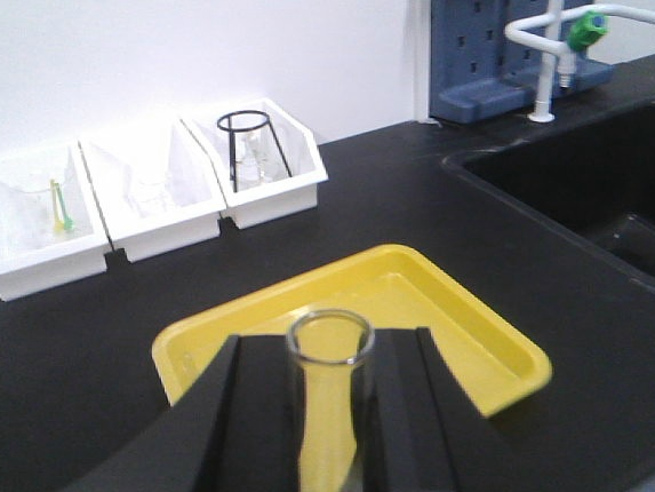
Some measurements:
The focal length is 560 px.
<question>What is the distance between the camera and the point at (535, 369)?</question>
<answer>Approx. 53.6 centimeters.</answer>
<question>Depth-wise, how much farther is the point at (353, 28) than the point at (418, 323)?</question>
<answer>Approx. 35.9 centimeters.</answer>
<question>How much distance separates the camera from the point at (401, 410)?</question>
<answer>Approx. 9.4 centimeters.</answer>
<question>Are the camera and the point at (420, 282) separated by more than 140 centimeters?</question>
<answer>No.</answer>
